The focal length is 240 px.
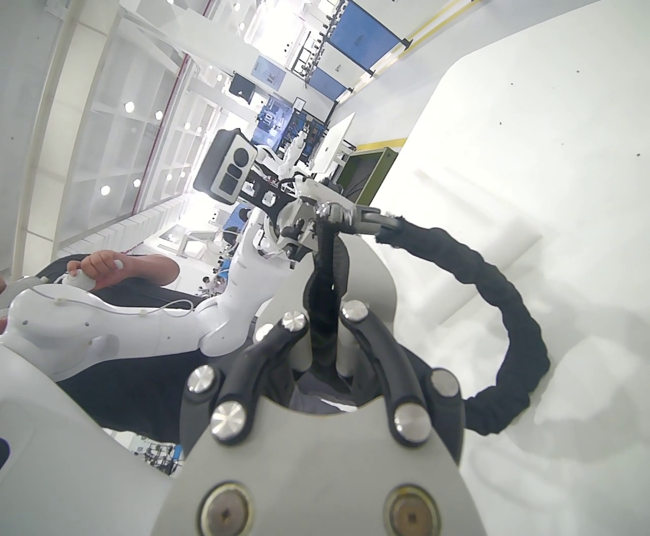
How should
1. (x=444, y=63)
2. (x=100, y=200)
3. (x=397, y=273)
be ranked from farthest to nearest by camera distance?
(x=100, y=200), (x=444, y=63), (x=397, y=273)

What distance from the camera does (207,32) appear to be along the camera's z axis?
3986 mm

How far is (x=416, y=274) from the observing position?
0.333m

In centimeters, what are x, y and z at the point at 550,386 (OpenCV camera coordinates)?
(19.6, 11.0, 19.7)

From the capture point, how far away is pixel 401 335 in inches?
14.73

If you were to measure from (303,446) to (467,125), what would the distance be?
528 mm

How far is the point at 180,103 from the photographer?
17.170 ft

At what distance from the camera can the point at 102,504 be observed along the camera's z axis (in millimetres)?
191

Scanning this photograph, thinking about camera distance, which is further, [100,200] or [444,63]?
[100,200]

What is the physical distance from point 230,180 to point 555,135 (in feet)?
1.238

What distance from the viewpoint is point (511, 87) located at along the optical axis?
0.359 metres

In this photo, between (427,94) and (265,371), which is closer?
(265,371)

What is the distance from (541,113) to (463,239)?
0.644ft

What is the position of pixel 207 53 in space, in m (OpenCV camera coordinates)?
(-2.078, -3.680, 4.117)

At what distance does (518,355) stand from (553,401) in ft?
0.153

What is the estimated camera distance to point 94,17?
106.76 inches

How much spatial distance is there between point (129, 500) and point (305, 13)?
23.237 ft

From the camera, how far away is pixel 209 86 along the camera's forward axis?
5.316 metres

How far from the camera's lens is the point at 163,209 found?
18.137ft

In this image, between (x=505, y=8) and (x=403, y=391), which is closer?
(x=403, y=391)

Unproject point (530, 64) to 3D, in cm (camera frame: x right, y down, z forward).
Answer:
(31.5, -29.7, 33.8)

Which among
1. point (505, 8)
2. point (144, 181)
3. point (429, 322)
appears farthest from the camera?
point (144, 181)

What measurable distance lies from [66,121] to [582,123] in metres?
5.251
